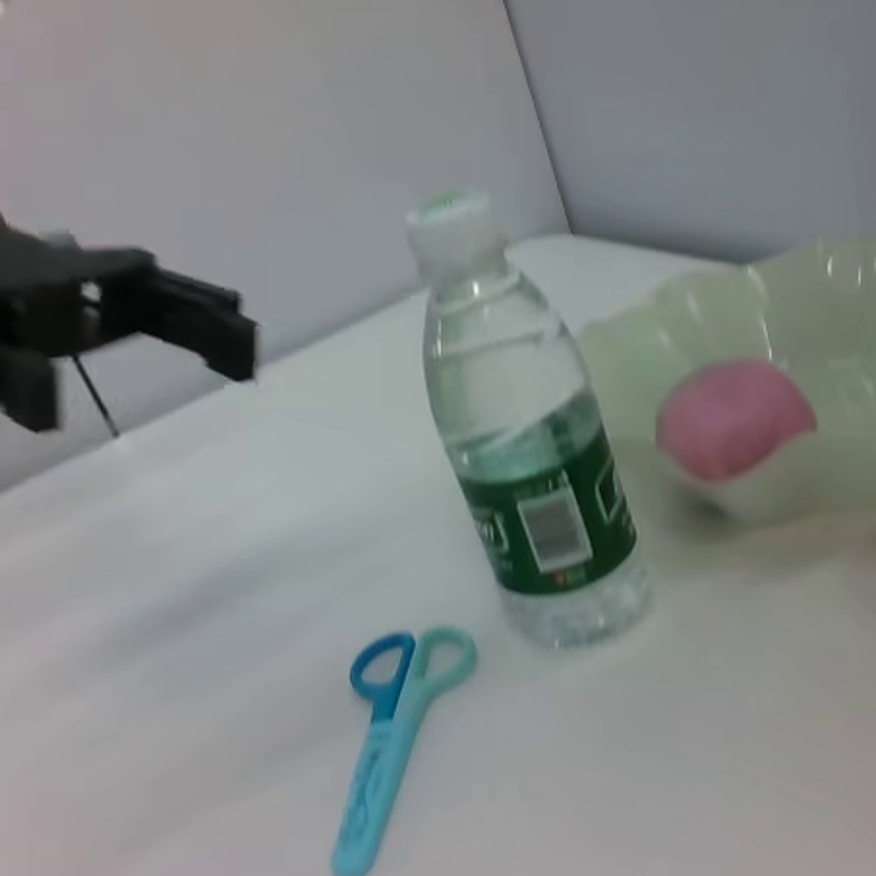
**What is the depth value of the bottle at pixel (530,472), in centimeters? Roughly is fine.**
The estimated depth of the bottle at pixel (530,472) from the camera is 42 cm.

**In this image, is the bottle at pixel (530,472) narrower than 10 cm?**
yep

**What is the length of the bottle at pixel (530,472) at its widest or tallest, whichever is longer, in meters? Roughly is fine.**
The actual length of the bottle at pixel (530,472) is close to 0.18 m.

